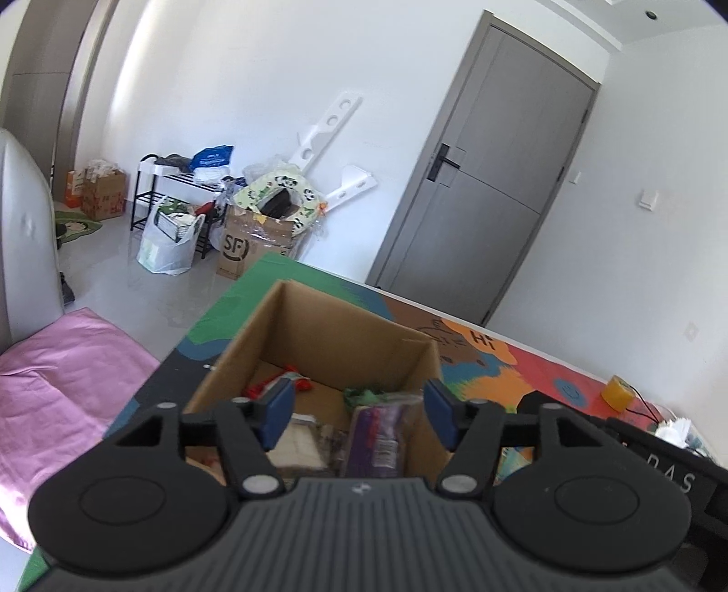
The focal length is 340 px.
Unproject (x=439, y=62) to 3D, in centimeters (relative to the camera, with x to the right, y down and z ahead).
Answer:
(43.5, -134.2, 150.0)

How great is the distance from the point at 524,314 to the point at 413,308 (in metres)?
1.42

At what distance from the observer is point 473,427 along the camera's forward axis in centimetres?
8.4

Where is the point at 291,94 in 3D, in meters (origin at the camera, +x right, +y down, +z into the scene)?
(-0.393, -1.184, 1.625)

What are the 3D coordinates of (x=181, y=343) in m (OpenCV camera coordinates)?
(-0.185, 0.040, 0.315)

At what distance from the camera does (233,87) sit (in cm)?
160.5

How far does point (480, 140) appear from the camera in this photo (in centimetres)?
169.0

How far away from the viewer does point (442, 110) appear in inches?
64.24

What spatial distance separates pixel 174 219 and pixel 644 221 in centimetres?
218.3

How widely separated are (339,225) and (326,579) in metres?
1.99

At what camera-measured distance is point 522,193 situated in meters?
1.80

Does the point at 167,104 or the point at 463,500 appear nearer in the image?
the point at 463,500

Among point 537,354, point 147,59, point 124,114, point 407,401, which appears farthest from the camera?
point 124,114

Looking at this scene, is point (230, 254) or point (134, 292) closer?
point (134, 292)

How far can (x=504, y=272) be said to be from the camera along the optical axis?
2.04 meters

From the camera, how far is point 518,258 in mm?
1980

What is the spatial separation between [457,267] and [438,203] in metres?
0.42

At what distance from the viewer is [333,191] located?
1.80m

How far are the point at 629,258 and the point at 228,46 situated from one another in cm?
237.0

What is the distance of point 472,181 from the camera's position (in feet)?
5.91

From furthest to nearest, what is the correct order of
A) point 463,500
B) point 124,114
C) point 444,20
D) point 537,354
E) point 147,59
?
point 124,114
point 147,59
point 444,20
point 537,354
point 463,500

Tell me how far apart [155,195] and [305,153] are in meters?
1.08
